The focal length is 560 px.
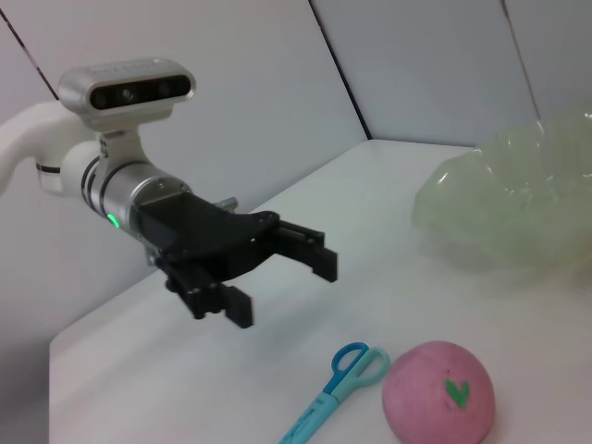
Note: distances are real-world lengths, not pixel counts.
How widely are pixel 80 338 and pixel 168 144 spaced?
0.994ft

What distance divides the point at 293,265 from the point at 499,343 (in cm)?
30.2

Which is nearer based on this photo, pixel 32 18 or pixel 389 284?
pixel 389 284

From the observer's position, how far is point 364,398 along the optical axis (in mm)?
414

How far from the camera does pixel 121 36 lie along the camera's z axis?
31.17 inches

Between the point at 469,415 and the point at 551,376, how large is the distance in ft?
0.254

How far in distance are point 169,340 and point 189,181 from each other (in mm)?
308

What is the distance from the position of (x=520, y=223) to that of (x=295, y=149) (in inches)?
21.60

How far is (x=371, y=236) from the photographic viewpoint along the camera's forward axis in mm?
636

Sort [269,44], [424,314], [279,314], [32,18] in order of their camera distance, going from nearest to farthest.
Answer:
[424,314]
[279,314]
[32,18]
[269,44]

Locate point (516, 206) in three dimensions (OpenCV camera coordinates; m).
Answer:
(0.205, -0.016, 0.539)

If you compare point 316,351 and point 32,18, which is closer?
point 316,351

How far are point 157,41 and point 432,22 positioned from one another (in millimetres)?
391

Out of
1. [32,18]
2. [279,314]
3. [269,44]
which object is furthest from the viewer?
[269,44]

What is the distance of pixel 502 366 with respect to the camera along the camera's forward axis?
0.381m

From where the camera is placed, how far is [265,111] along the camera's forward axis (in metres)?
0.890

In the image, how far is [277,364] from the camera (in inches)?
19.71

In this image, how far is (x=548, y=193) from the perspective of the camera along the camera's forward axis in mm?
533

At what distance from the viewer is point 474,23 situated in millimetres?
602

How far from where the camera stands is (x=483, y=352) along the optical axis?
401mm

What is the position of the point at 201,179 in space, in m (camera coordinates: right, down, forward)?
(-0.158, -0.068, 0.878)

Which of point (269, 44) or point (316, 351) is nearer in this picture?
point (316, 351)

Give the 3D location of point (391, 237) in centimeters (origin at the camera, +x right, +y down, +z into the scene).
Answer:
(9.8, 1.5, 61.4)
